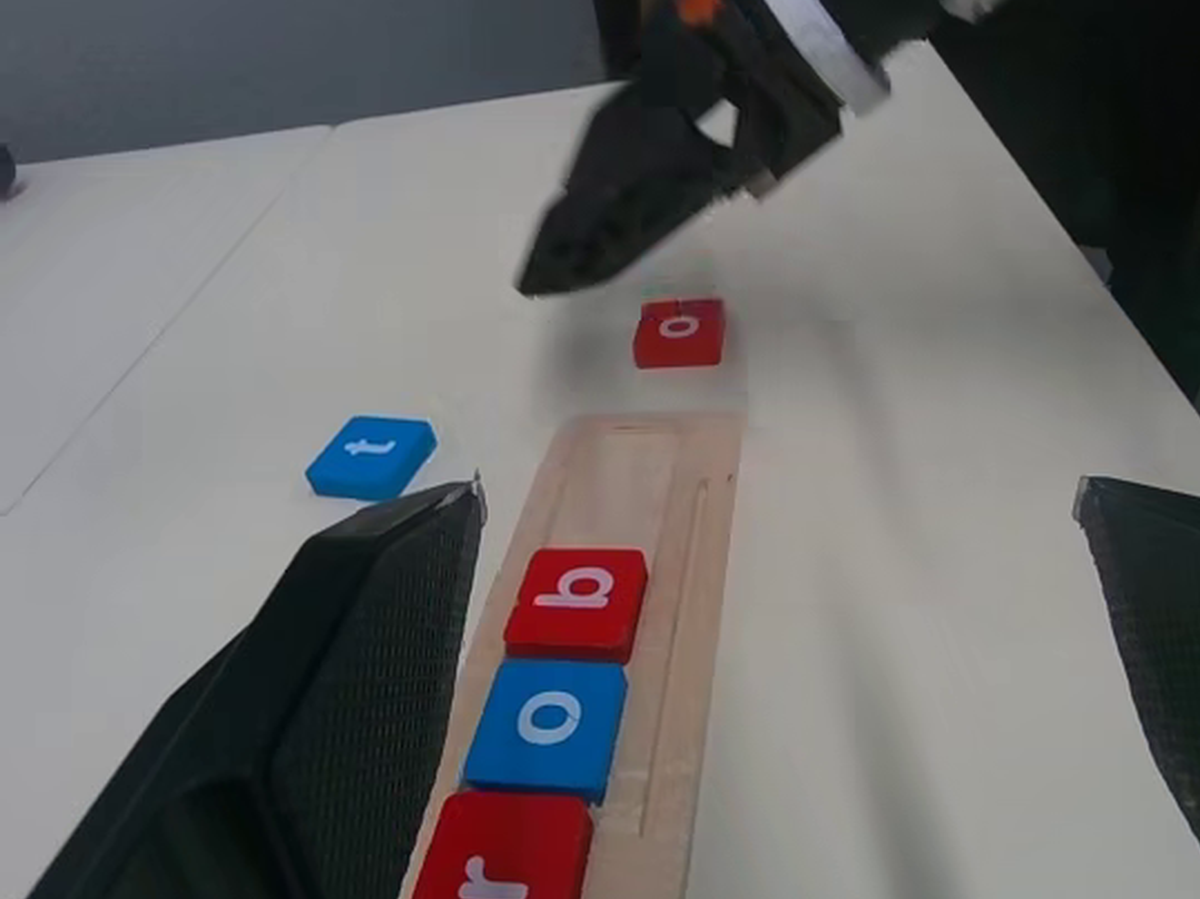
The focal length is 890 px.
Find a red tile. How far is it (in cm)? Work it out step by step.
Pixel: (582, 595)
Opposite edges: (517, 598), (639, 607)
Size in the image = sqrt((639 - 517)**2 + (607 - 598)**2) = 122 px
Actual size ~ 3.4 cm
Depth = focal length * actual size / size in the image = 890 * 3.4 / 122 = 24.8 cm
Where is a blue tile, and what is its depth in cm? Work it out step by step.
Pixel: (372, 455)
Opposite edges: (318, 454), (420, 462)
Size in the image = sqrt((420 - 318)**2 + (462 - 454)**2) = 102 px
Actual size ~ 3.7 cm
Depth = focal length * actual size / size in the image = 890 * 3.7 / 102 = 32.3 cm
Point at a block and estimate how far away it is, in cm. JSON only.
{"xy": [546, 733], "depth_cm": 20.5}
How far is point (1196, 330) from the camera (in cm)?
85.4
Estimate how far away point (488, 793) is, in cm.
19.5
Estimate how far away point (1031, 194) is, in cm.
41.1
